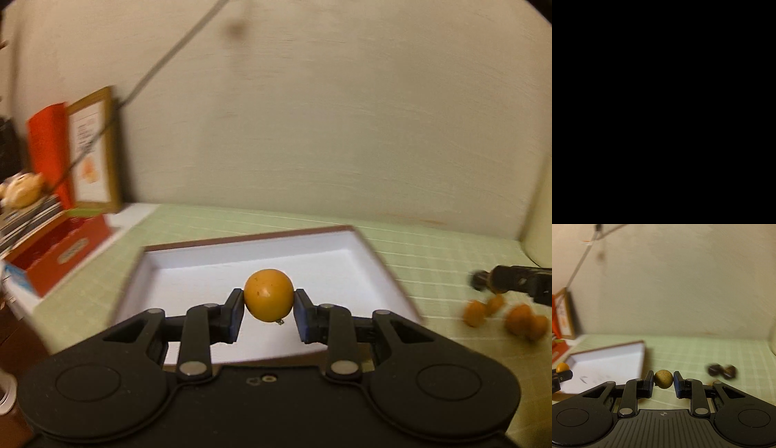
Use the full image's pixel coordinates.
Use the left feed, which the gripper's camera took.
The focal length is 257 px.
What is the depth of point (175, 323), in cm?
9.4
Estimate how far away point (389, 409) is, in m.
0.042
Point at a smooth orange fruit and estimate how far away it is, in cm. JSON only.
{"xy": [269, 295], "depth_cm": 13.7}
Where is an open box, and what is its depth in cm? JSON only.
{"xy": [331, 248], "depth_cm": 39.6}
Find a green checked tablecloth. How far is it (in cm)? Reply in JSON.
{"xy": [431, 248], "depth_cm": 38.8}
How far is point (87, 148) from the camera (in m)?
0.565
